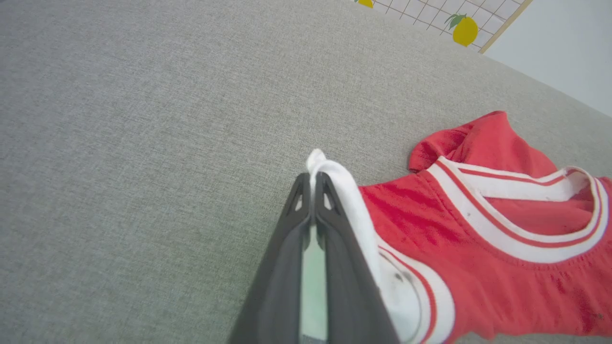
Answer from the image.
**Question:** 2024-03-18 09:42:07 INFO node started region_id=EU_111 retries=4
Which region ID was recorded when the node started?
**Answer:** The recorded region ID was EU_111.

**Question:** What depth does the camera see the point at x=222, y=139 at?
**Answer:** ~16.3 centimeters

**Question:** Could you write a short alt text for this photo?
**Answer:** A robot gripper pinches the white edge of a red garment lying on a grey surface.

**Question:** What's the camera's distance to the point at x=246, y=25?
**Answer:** ~22.7 centimeters

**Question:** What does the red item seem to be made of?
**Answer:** Soft fabric

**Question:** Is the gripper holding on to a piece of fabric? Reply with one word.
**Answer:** Yes

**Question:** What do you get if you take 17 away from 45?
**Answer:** Taking 17 away from 45 leaves 28.

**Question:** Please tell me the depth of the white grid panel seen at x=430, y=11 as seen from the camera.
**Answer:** ~71.8 centimeters

